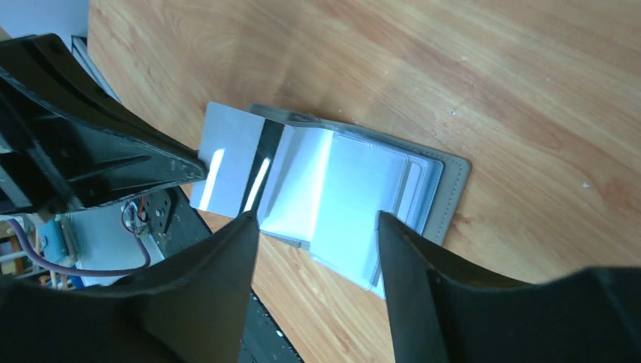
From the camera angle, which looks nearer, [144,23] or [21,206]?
[21,206]

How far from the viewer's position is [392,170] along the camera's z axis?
188 millimetres

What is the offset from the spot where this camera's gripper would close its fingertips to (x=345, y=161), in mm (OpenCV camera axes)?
(24, -30, 57)

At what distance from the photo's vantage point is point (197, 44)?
0.32 meters

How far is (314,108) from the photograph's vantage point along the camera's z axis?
23.9 centimetres

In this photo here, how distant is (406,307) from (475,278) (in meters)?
0.03

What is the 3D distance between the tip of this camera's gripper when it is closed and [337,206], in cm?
7.0

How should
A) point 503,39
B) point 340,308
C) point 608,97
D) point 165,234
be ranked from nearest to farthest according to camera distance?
1. point 608,97
2. point 503,39
3. point 340,308
4. point 165,234

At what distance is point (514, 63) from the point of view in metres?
0.15

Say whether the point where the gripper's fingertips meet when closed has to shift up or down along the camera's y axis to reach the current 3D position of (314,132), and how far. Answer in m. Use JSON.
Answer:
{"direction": "up", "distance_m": 0.049}

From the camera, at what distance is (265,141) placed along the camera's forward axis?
204 mm

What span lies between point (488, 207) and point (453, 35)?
3.63 inches

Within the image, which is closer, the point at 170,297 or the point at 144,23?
the point at 170,297

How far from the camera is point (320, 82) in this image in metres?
0.23

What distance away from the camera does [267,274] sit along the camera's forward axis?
0.31m

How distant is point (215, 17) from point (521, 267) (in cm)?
30.8

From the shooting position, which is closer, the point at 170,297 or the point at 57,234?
the point at 170,297

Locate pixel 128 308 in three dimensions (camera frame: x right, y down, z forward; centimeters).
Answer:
(-2.9, 2.0, 4.9)

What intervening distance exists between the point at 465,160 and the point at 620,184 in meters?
0.06

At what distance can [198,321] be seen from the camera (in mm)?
76

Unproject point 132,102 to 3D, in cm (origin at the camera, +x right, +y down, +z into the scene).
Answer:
(-25.9, -10.8, 45.1)

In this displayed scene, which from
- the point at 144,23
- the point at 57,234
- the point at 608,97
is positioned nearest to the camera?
the point at 608,97

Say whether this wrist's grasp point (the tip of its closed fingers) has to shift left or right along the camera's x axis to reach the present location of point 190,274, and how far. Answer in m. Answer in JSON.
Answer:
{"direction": "left", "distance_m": 0.025}

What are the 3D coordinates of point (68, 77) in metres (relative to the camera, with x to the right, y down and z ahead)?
(-0.147, -0.060, 0.190)

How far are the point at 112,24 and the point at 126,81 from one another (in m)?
0.08

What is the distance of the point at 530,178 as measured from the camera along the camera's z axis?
15.7cm

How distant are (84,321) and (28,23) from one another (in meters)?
0.69
